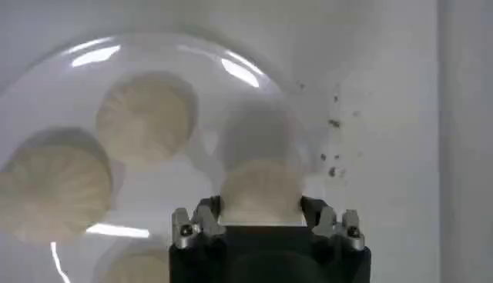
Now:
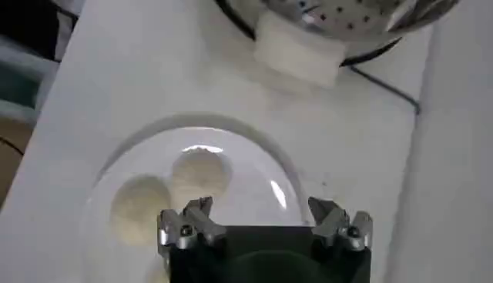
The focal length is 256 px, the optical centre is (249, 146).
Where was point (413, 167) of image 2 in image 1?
[449, 57]
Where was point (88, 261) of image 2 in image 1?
out of view
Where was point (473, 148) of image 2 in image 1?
out of view
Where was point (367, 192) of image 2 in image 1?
[397, 102]
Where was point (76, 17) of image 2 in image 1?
out of view
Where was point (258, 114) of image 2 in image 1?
[223, 13]
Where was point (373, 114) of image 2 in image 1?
out of view
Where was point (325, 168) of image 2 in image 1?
[334, 77]
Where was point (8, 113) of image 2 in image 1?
out of view
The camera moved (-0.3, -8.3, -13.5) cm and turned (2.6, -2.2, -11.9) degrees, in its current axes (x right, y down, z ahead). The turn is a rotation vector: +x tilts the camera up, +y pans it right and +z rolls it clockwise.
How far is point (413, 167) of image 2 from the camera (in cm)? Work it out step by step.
Same point in image 1: (449, 57)
Lens distortion: small
Without the rotation = (449, 57) rotated by (-2.6, 2.2, 11.9) degrees = (476, 112)
Shift in x = 476 - 413 = 63 px
Pixels from centre = 476 - 249 = 227 px
Depth = (focal length × move right - pixels from centre × move ahead) / shift = (256 × (-0.3) - 227 × (-13.5)) / 63 = (-76.8 - (-3064.5)) / 63 = 2987.7 / 63 = 47.4 cm
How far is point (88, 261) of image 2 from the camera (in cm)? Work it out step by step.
Same point in image 1: out of view, so can't triangulate
Depth by eye ≈ 35.3 cm
